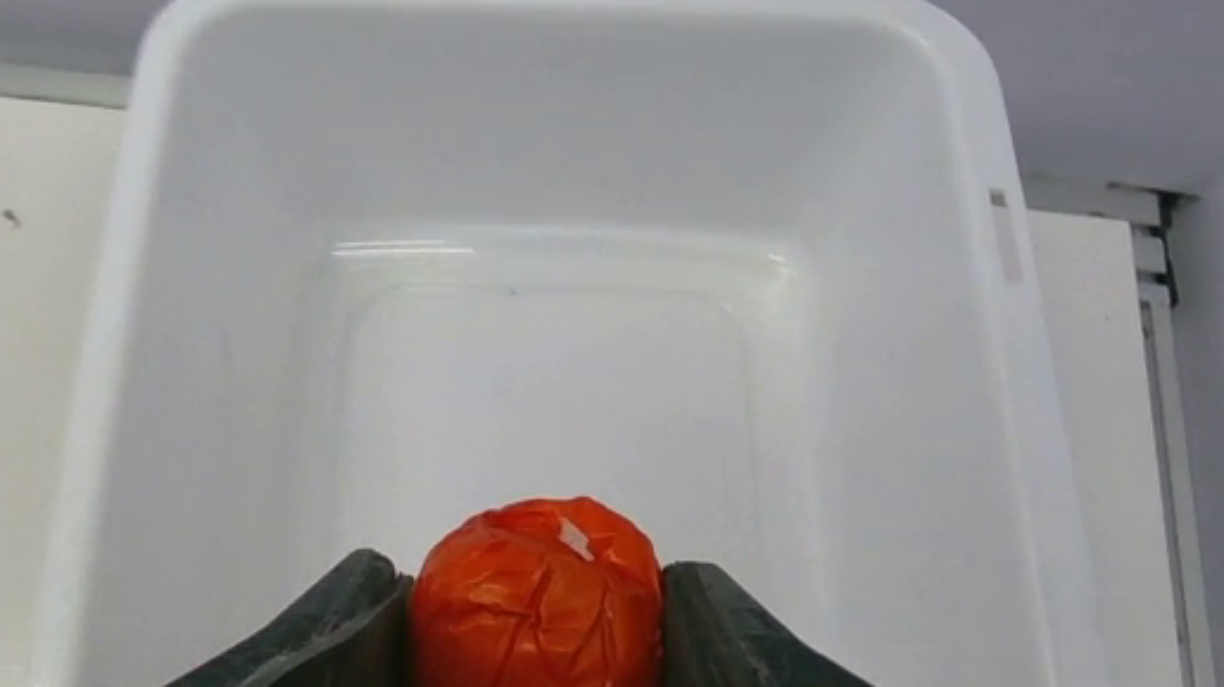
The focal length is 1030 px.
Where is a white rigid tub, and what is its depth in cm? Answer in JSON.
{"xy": [547, 246], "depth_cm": 51.0}
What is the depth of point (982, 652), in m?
0.338
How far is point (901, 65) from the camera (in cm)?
39.4
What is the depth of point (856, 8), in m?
0.391
